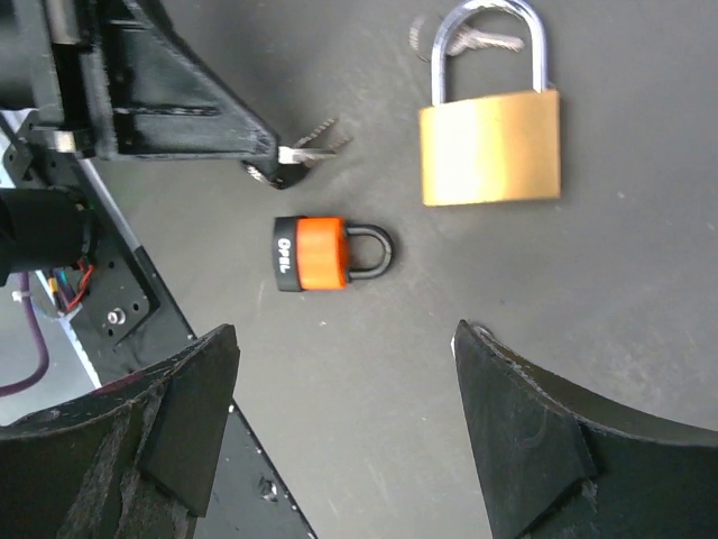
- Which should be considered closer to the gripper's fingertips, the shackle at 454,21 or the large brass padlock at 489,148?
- the large brass padlock
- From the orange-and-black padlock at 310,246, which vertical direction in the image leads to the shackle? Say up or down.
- up
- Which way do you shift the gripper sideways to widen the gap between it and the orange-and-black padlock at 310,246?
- right
